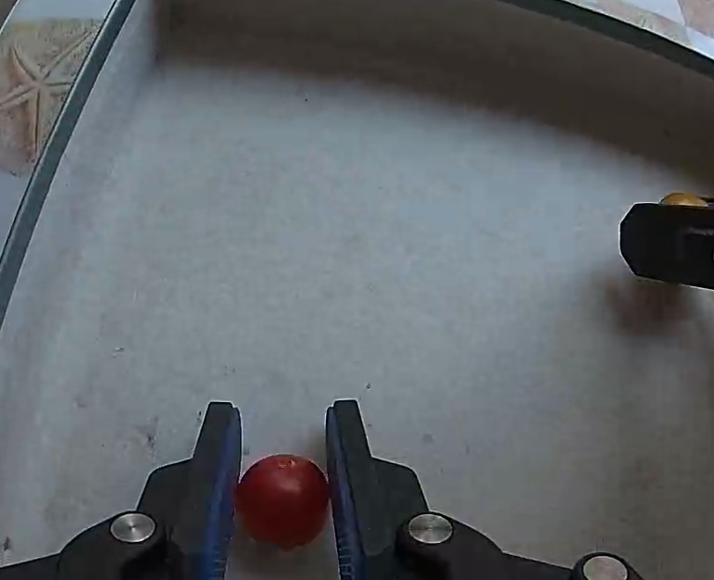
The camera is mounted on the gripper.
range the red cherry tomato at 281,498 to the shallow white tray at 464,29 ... 14 centimeters.
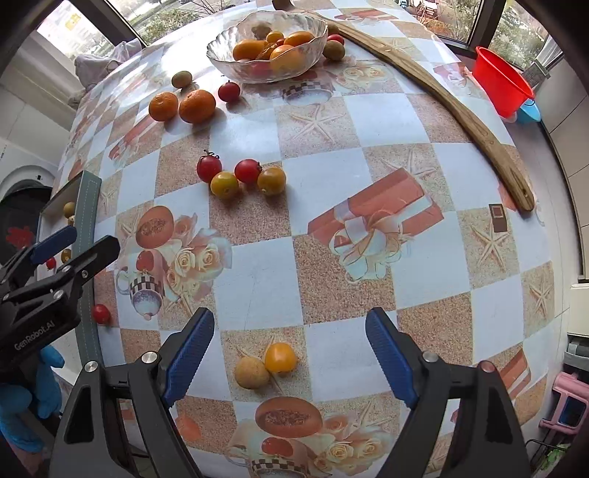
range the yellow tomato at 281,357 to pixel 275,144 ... 17 centimeters.
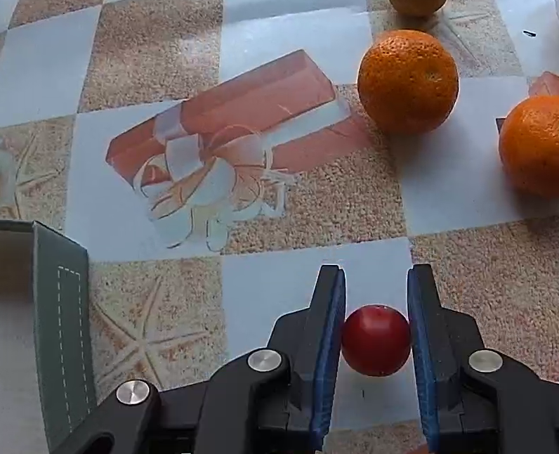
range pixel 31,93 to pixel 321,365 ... 19 centimeters.
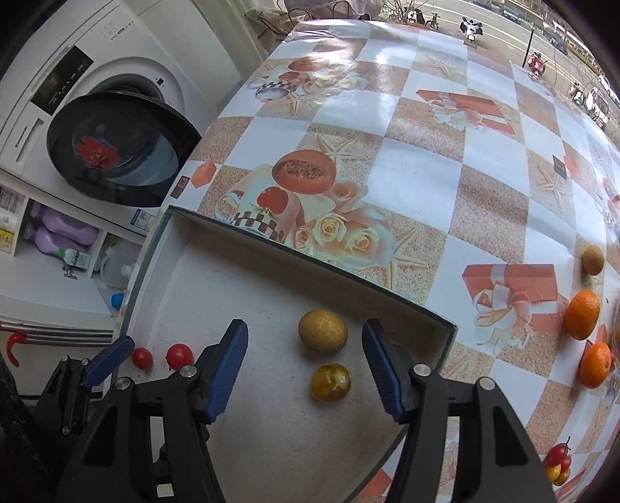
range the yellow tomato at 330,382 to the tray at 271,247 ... 8 centimeters.
